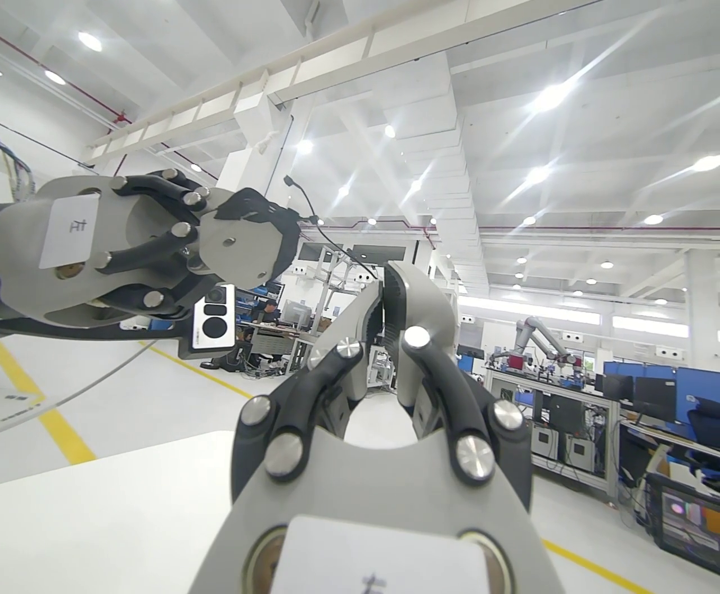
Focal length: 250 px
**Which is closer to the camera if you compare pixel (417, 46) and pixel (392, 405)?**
For pixel (417, 46) versus pixel (392, 405), closer to the camera is pixel (417, 46).

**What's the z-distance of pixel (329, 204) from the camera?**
The distance between the lens and pixel (329, 204) is 6.95 meters.

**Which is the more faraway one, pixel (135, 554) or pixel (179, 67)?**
As for pixel (135, 554) and pixel (179, 67), the farther away is pixel (179, 67).

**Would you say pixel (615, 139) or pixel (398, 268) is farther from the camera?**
Between pixel (615, 139) and pixel (398, 268), the object deeper in the scene is pixel (615, 139).

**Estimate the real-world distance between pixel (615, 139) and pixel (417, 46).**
A string stretched from pixel (615, 139) to pixel (417, 46) would measure 3.22 meters.

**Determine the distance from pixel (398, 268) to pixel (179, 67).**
The distance from pixel (398, 268) to pixel (179, 67) is 7.00 meters.

